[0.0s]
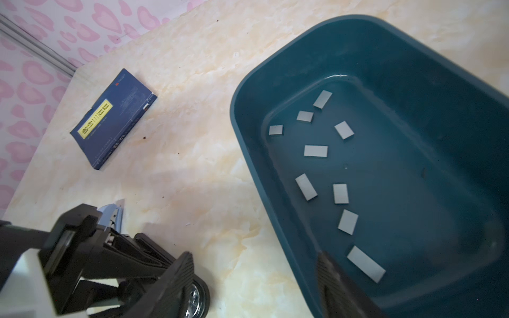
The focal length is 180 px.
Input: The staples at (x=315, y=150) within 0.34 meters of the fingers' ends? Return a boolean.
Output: true
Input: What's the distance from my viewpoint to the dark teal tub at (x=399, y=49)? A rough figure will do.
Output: 0.15 meters
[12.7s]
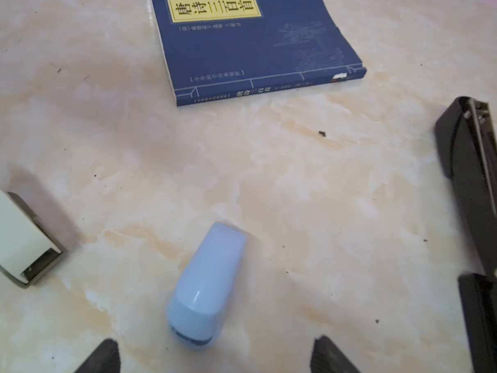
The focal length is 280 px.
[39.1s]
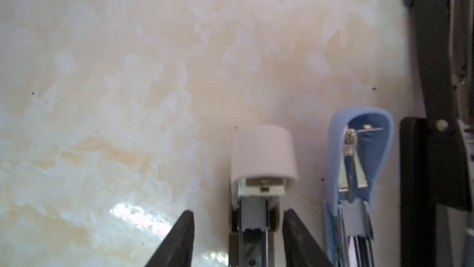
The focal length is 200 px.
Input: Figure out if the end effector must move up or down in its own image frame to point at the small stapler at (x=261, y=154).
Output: up
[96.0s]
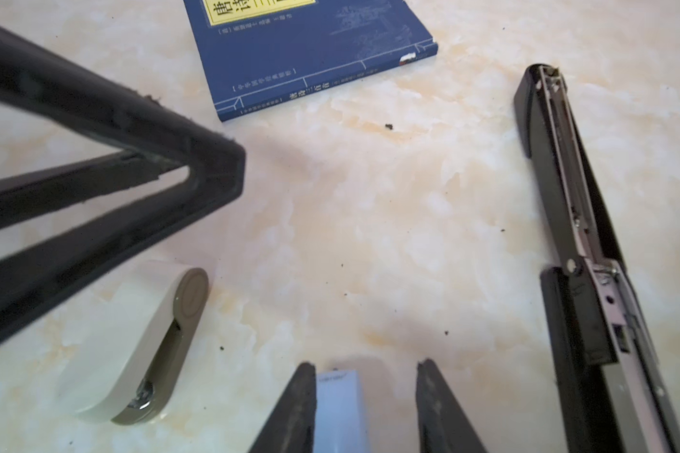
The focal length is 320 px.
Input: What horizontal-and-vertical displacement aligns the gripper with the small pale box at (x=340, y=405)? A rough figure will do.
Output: 0.01 meters left / 0.04 meters down
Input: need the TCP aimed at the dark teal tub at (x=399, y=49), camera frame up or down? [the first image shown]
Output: up
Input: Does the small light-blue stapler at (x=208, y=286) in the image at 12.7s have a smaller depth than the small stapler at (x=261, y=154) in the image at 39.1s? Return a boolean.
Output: false
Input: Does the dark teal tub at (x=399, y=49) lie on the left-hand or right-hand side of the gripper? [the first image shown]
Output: right
